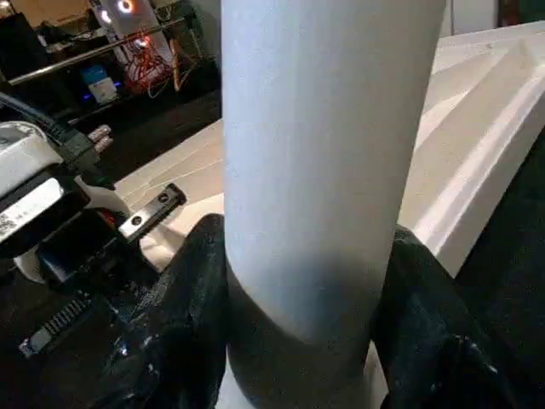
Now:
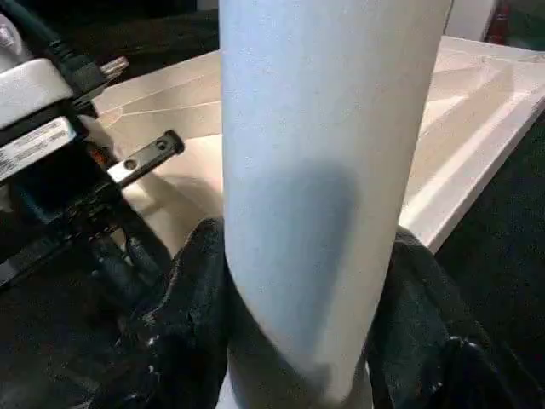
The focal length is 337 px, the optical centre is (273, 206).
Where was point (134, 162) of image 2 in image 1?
[140, 218]
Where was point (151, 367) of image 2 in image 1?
on the gripper
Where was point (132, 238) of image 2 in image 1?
[143, 287]
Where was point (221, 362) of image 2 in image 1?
on the gripper
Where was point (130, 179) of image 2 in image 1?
[139, 234]
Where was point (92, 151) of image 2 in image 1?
[102, 215]
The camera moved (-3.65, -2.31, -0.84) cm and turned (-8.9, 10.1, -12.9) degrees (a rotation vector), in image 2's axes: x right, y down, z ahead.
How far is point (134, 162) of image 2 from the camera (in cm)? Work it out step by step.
Match in image 1: (140, 218)
Lens distortion: small
Without the rotation = (140, 218) rotated by (8.9, -10.1, 12.9) degrees = (70, 124)
Shift in x = 70 - 134 = -64 px
Pixels from centre = 70 - 273 = -203 px
Depth = (focal length * move right - pixels from centre * move ahead) / shift = (337 * (-3.65) - (-203) * (-0.84)) / (-64) = (-1230.05 - 170.52) / (-64) = -1400.57 / (-64) = 21.9 cm
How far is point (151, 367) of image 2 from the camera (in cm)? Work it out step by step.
Match in image 1: it moves with the camera, so can't triangulate
Estimated depth: about 5.5 cm
